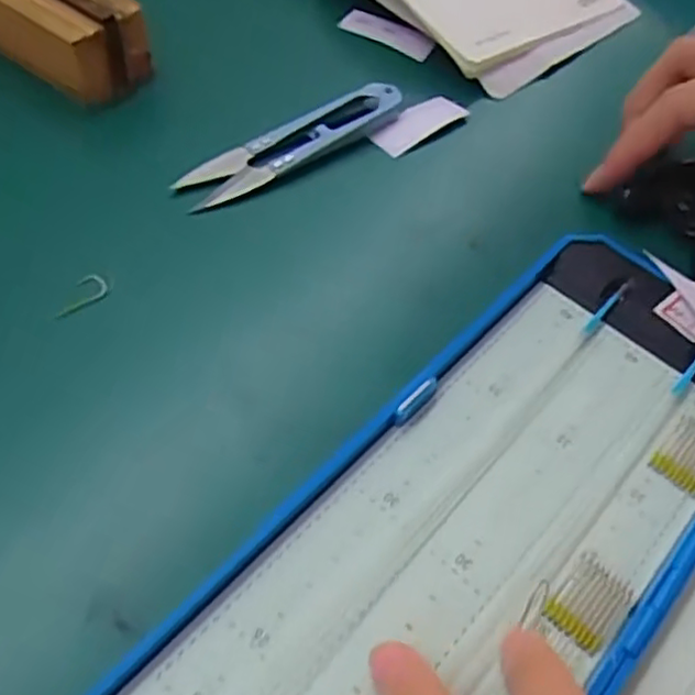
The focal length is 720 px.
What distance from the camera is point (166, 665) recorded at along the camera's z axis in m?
0.174

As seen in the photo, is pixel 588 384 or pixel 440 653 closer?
pixel 440 653

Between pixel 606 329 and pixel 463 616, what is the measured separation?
0.113 m

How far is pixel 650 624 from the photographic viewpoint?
0.183 m

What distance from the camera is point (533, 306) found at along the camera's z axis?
25.0 cm

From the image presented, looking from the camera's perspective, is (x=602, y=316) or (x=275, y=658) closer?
(x=275, y=658)

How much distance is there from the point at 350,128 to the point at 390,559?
0.178 m

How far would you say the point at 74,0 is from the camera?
11.22 inches

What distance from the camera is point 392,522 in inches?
7.89

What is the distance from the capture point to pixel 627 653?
17.8 cm

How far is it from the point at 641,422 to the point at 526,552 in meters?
0.061

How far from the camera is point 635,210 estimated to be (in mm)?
286

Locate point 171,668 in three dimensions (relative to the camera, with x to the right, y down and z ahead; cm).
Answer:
(-4.2, 7.7, 17.3)

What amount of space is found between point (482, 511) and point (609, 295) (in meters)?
0.097

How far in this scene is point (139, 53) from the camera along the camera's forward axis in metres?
0.303

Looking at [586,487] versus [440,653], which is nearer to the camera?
[440,653]

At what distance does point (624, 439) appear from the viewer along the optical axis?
223mm

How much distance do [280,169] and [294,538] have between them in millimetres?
148

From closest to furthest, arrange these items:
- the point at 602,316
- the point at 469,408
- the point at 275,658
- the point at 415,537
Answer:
the point at 275,658 → the point at 415,537 → the point at 469,408 → the point at 602,316

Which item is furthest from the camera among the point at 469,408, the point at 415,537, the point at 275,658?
the point at 469,408

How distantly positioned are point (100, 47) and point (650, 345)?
23.6 centimetres

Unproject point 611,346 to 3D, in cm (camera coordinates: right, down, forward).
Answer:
(8.9, 0.0, 24.4)

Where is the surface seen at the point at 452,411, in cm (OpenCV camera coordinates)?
(3.3, 2.0, 22.4)
